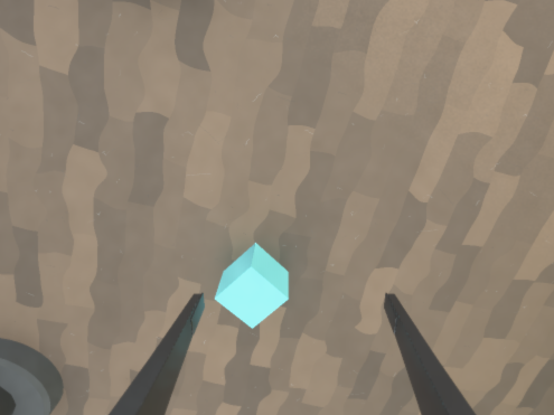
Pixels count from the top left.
farther object (the block seen at (253, 285) | the point at (527, 285)): point at (527, 285)
farther object (the point at (461, 144) | the point at (64, 323)): point at (64, 323)
farther object (the point at (315, 20) | the point at (395, 282)): point at (395, 282)
